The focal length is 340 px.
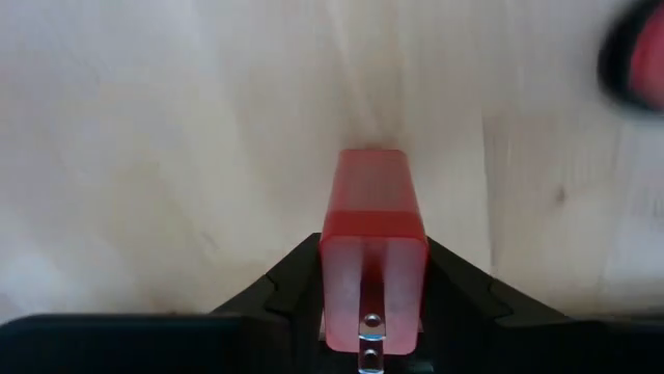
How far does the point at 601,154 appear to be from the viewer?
0.125 meters

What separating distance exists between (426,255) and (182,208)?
120 mm

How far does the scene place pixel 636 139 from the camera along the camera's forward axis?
0.122 metres

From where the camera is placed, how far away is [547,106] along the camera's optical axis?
120 mm

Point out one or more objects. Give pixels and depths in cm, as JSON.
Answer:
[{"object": "red block", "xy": [372, 249], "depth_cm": 8.2}]

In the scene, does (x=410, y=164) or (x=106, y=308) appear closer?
(x=410, y=164)

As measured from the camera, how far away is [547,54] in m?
0.112

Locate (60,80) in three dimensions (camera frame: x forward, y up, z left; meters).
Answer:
(0.135, 0.045, 0.112)

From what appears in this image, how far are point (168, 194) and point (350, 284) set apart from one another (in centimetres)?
10.7

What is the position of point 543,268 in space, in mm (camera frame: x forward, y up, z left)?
(151, -35, -94)

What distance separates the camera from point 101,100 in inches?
5.39

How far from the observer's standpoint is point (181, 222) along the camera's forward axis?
16.1 centimetres

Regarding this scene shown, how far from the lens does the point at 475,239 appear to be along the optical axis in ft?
0.483

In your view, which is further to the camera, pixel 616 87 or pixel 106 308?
pixel 106 308

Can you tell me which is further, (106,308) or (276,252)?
(106,308)

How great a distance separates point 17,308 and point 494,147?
281 millimetres

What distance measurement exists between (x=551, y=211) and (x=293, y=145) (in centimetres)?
11.0

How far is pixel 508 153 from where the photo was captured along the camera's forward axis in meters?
0.129
